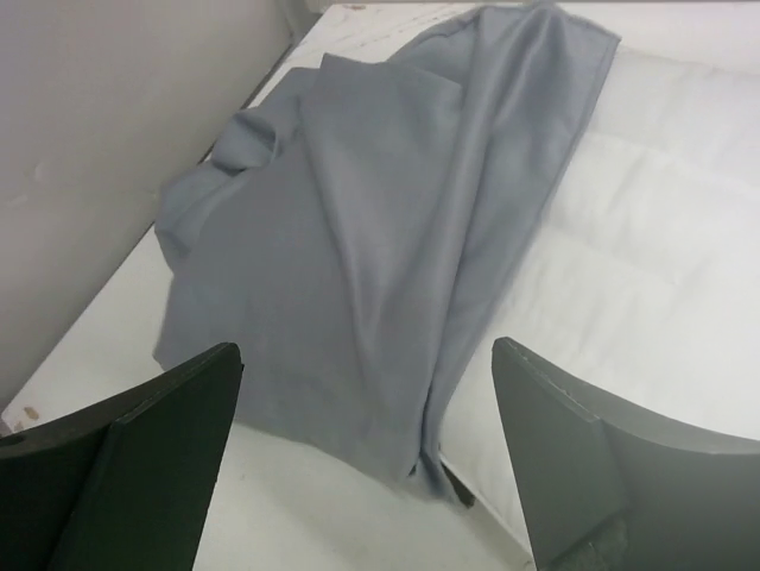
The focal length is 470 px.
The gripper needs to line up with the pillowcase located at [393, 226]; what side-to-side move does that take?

Right by 0.5 inches

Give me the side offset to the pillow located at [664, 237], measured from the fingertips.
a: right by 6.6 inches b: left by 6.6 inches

a: right by 6.6 inches

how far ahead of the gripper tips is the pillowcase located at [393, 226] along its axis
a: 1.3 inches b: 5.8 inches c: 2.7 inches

b: 5.8 inches

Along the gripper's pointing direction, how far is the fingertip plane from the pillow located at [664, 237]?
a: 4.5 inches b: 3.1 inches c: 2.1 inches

a: 4.5 inches

